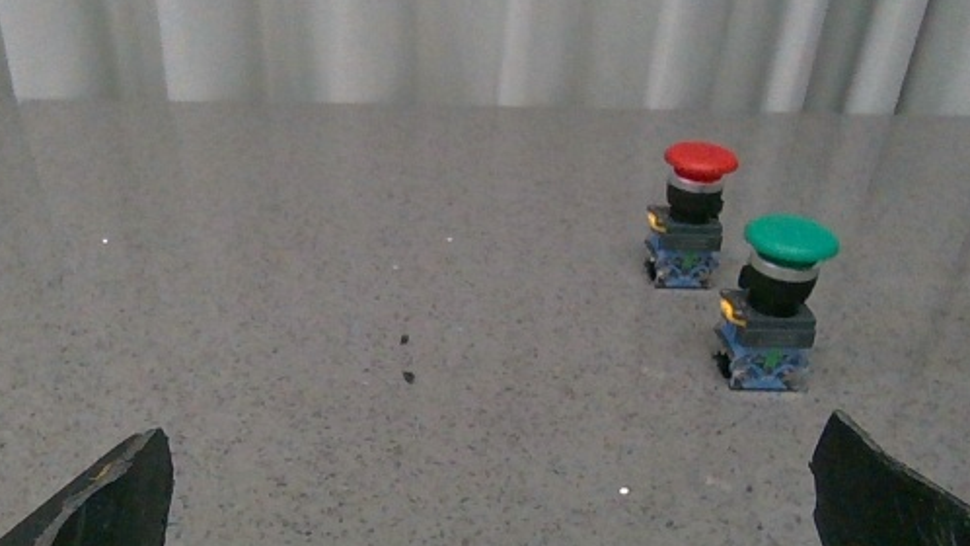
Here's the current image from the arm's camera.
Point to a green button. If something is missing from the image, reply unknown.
(783, 295)
